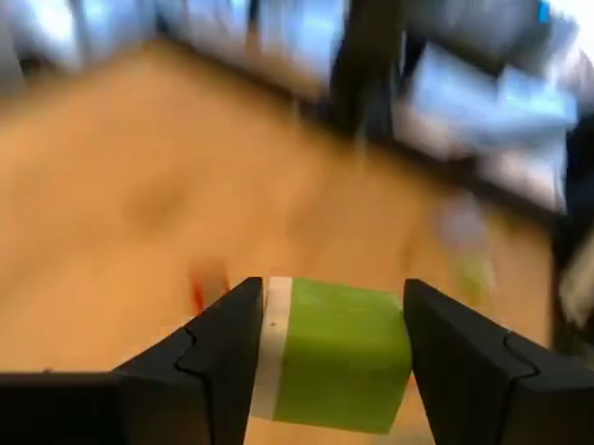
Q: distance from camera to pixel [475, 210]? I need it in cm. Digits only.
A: 57.5
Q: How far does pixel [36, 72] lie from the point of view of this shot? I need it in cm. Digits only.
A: 56.8
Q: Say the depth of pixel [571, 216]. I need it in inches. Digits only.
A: 21.8
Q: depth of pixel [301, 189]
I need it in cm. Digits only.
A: 52.5
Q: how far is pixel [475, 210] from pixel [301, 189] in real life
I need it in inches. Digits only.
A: 10.1
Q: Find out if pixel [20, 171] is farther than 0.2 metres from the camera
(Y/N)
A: Y
